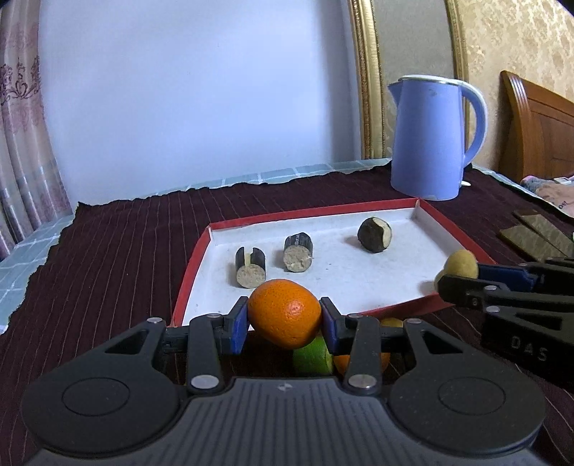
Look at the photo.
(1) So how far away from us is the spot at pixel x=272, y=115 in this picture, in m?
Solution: ~0.809 meters.
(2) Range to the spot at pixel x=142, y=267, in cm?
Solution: ~34.0 centimeters.
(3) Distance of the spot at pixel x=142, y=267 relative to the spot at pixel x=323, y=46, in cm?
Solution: ~81.1 centimeters.
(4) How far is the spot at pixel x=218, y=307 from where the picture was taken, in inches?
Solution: ~10.4 inches.
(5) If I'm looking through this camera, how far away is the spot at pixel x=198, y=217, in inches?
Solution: ~18.3 inches.
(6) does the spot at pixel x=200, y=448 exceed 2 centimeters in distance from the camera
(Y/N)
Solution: Y.
